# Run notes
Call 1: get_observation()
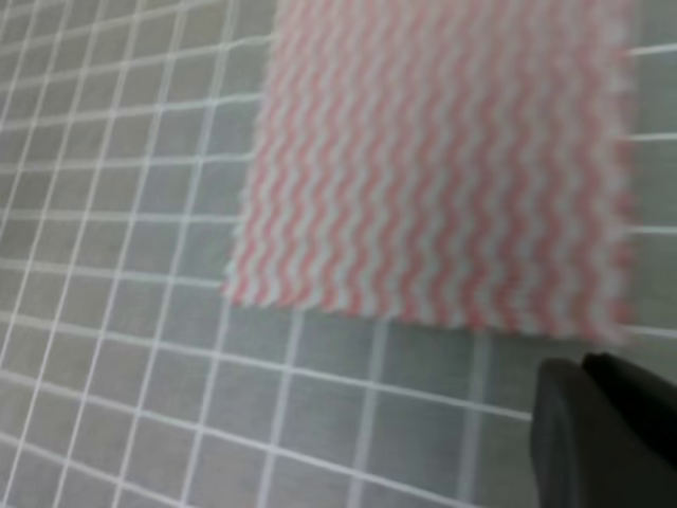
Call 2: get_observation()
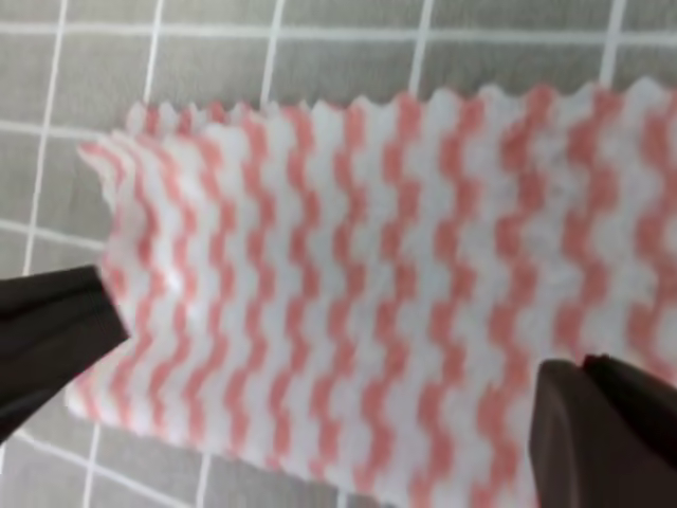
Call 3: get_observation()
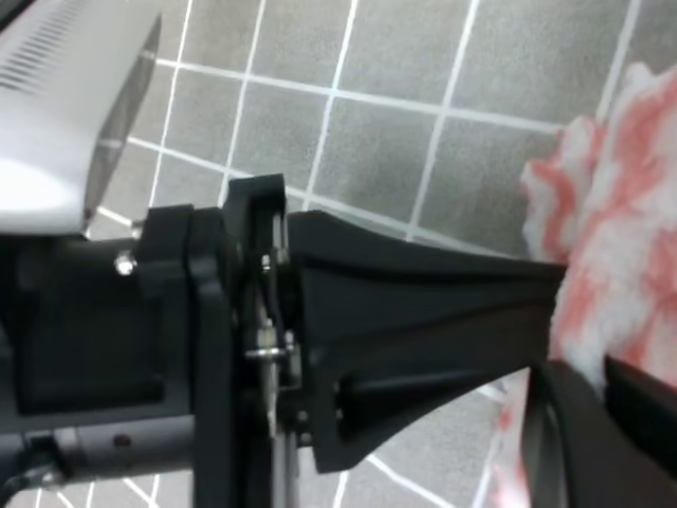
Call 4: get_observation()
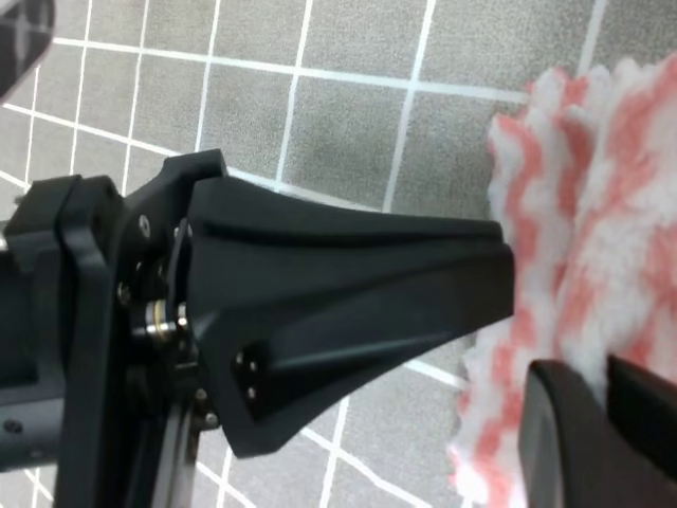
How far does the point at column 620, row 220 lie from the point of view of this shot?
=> 11.9cm
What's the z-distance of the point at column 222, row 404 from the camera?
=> 12.1cm
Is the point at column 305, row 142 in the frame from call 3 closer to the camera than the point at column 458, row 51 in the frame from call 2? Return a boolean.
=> false
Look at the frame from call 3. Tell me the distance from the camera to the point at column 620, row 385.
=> 10.1cm
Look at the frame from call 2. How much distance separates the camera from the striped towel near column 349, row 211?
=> 18.0cm
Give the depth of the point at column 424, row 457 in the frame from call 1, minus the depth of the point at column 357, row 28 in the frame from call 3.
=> 4.6cm
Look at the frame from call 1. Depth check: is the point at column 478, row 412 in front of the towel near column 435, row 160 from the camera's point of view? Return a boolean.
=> true
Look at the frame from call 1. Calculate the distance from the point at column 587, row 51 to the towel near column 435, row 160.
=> 7.8cm
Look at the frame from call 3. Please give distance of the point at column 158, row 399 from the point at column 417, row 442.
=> 11.2cm
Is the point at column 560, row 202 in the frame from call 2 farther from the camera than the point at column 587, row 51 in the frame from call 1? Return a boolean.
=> false
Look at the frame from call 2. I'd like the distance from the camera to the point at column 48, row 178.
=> 23.8cm
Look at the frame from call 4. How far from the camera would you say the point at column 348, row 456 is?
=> 20.5cm
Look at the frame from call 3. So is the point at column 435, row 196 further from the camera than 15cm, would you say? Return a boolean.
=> true
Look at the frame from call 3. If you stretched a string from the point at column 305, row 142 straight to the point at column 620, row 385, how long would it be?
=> 16.0cm
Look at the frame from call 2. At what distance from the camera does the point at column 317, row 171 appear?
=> 18.5cm
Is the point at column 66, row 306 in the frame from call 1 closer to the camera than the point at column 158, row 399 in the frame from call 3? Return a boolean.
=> false
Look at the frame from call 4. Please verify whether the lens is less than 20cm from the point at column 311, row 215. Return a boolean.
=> true
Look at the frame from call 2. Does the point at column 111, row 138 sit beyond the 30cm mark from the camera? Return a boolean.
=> false
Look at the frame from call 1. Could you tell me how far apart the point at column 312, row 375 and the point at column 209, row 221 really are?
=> 11.8cm
